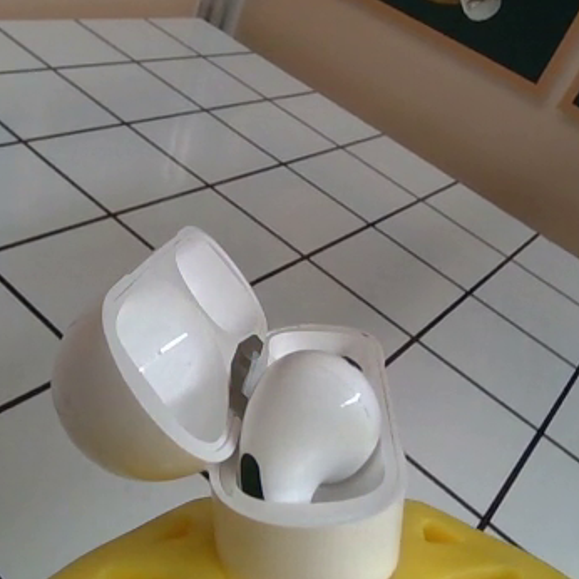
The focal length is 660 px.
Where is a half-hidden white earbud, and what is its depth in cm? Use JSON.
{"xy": [310, 422], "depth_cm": 6.9}
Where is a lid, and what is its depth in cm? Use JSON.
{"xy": [176, 318], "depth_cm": 7.7}
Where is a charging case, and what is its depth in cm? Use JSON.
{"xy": [161, 363], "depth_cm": 6.9}
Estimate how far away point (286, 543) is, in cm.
6.3
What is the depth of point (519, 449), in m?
0.404
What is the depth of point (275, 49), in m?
0.851
